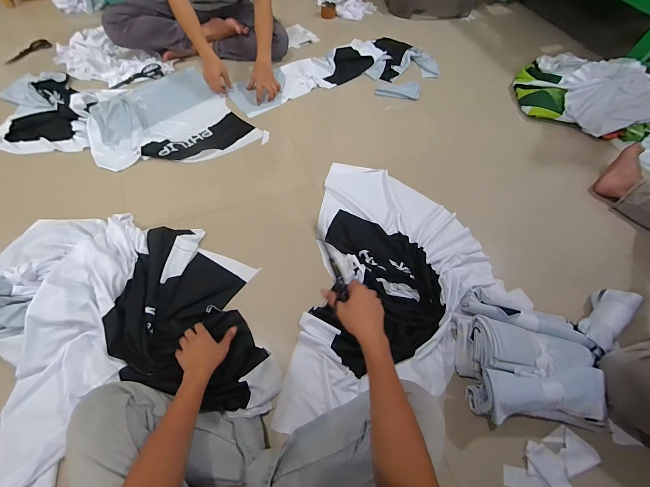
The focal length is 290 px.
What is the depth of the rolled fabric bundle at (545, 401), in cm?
66.4
